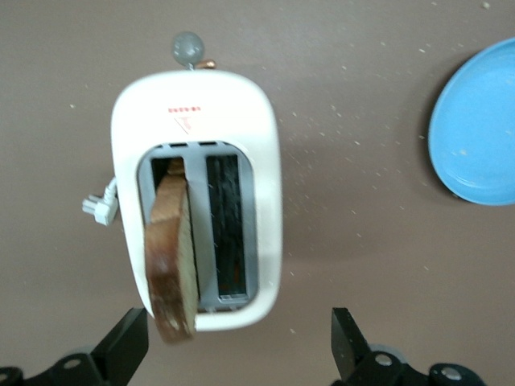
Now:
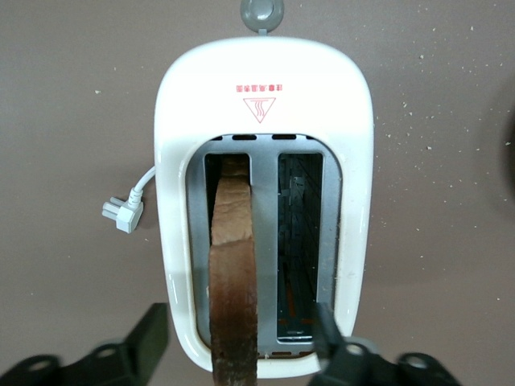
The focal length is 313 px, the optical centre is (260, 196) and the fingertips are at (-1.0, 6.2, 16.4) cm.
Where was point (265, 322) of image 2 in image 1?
[207, 284]
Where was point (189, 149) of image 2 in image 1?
[139, 155]
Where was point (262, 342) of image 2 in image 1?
[206, 300]
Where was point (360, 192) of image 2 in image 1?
[269, 181]
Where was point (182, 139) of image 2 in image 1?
[133, 148]
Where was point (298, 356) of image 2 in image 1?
[235, 310]
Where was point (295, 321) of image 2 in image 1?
[236, 285]
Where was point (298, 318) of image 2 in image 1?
[239, 283]
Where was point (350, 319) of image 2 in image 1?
[272, 279]
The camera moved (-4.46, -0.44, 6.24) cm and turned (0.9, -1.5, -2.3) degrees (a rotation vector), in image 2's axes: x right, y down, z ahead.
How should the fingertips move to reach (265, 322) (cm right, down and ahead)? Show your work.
Same point in image 1: (207, 284)
Lens distortion: small
Corrected for the turn = (207, 284) rotated by (-0.9, 1.5, 2.3) degrees = (212, 287)
Parallax in x = 212 − 265 = -53 px
Pixels from centre = 212 − 260 = -48 px
Depth = (focal length × move right − pixels from centre × move ahead) / parallax = (313 × (-4.46) − (-48) × 6.24) / (-53) = (-1395.98 − (-299.52)) / (-53) = -1096.46 / (-53) = 20.7 cm
Right of the camera = (x − centre x) × depth / focal length = (265 − 260) × 20.7 / 313 = 0.3 cm
Down from the camera = (y − centre y) × depth / focal length = (322 − 196) × 20.7 / 313 = 8.3 cm
From the fingertips = (right, down, depth) − fingertips = (0.3, 8.3, 20.7) − (-1.0, 6.2, 16.4) = (1.3, 2.1, 4.3) cm
Would the fingertips close on that exact spot? no
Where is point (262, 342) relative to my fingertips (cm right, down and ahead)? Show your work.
Same point in image 1: (206, 300)
Lens distortion: small
Corrected for the turn = (206, 300) rotated by (-0.9, 1.5, 2.3) degrees = (210, 303)
Parallax in x = 210 − 262 = -52 px
Pixels from centre = 210 − 260 = -50 px
Depth = (focal length × move right − pixels from centre × move ahead) / parallax = (313 × (-4.46) − (-50) × 6.24) / (-52) = (-1395.98 − (-312)) / (-52) = -1083.98 / (-52) = 20.8 cm
Right of the camera = (x − centre x) × depth / focal length = (262 − 260) × 20.8 / 313 = 0.1 cm
Down from the camera = (y − centre y) × depth / focal length = (342 − 196) × 20.8 / 313 = 9.7 cm
From the fingertips = (right, down, depth) − fingertips = (0.1, 9.7, 20.8) − (-1.0, 6.2, 16.4) = (1.1, 3.5, 4.4) cm
Would the fingertips close on that exact spot? no
